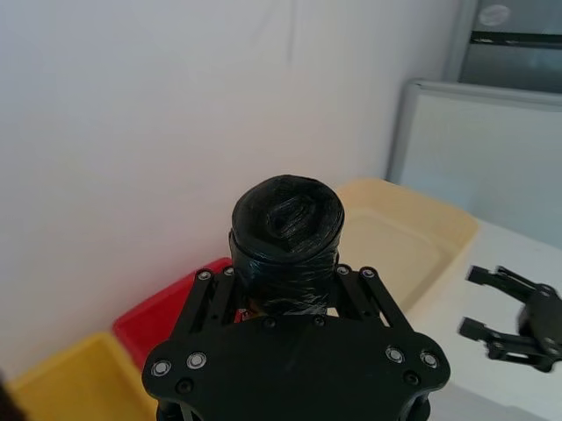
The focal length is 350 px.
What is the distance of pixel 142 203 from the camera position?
0.44 m

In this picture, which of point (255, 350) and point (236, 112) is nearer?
point (255, 350)

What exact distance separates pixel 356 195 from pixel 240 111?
370 mm

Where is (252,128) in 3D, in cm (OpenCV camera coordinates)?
(-4.2, -12.7, 52.5)

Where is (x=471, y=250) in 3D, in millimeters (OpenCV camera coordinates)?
(402, 81, 719)

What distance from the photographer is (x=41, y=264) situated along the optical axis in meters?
0.38

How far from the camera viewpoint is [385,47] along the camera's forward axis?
71.5cm

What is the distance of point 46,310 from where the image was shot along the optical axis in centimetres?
39.7

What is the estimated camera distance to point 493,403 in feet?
1.40

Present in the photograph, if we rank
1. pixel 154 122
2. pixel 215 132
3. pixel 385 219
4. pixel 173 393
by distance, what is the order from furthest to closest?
pixel 385 219, pixel 215 132, pixel 154 122, pixel 173 393

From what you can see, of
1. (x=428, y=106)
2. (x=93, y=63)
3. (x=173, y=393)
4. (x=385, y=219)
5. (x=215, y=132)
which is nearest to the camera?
(x=173, y=393)

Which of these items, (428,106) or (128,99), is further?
(428,106)

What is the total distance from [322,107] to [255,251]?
548 mm

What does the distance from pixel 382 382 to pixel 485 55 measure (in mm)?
1271

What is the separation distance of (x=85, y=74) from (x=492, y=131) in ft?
2.81

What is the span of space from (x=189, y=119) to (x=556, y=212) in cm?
85.5

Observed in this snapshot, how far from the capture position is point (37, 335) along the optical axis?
0.40 m

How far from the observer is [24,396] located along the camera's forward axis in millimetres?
384

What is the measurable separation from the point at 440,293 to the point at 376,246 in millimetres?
148

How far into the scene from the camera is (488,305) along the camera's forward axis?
0.57m

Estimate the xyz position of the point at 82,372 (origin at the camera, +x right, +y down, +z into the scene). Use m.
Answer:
(-0.241, 0.196, 0.418)

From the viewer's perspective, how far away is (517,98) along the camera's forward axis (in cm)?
77.3

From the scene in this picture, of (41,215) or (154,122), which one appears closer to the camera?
(41,215)
